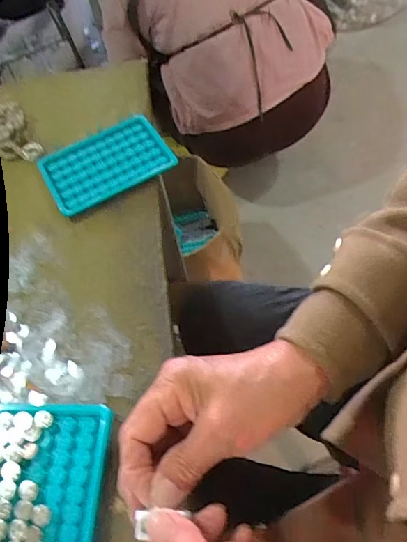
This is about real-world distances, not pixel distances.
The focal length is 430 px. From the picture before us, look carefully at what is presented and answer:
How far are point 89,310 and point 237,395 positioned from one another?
0.598 feet

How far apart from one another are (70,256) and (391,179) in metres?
1.217

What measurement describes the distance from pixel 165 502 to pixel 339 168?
1.297 meters

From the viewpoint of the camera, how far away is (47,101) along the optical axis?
21.02 inches

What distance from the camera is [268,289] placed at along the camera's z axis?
45.8cm

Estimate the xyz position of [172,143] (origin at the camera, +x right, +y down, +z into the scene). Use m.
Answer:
(-0.087, -0.357, 1.221)

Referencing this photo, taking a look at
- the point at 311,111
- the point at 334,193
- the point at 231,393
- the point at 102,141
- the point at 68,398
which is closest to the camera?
the point at 231,393

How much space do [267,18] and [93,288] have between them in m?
0.821

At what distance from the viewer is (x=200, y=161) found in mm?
1021

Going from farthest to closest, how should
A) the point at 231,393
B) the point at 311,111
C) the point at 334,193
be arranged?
the point at 334,193
the point at 311,111
the point at 231,393

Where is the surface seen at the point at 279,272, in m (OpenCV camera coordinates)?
(0.232, 0.005, 1.322)

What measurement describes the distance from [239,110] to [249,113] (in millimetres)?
27

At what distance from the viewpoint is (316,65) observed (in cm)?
107.8

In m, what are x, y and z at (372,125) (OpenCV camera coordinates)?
(0.561, -0.482, 1.443)

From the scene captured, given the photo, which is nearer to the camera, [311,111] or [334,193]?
[311,111]

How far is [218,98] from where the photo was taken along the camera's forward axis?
1003mm

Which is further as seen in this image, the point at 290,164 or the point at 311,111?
the point at 290,164

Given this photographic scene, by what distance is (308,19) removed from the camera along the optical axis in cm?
103.1

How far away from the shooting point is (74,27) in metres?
1.773

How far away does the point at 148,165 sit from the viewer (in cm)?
45.4

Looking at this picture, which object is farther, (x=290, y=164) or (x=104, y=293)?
(x=290, y=164)

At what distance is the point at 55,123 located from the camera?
1.743ft

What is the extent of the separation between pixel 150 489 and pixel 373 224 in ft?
0.723
